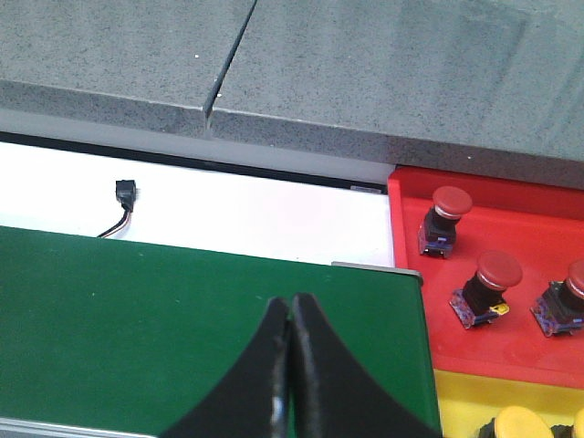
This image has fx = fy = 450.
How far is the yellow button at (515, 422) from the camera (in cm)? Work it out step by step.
Physical size: about 3.3 cm
Edges: (495, 422), (544, 422)
Apparent size = 544 - 495 = 49 px
Depth = focal length * physical size / apparent size = 450 * 3.3 / 49 = 30.3 cm
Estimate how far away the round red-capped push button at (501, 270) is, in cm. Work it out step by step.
Physical size: about 3.6 cm
Edges: (477, 270), (521, 270)
Apparent size = 521 - 477 = 44 px
Depth = focal length * physical size / apparent size = 450 * 3.6 / 44 = 36.8 cm
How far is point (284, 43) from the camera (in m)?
0.608
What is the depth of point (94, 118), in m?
0.508
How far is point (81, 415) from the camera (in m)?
0.284
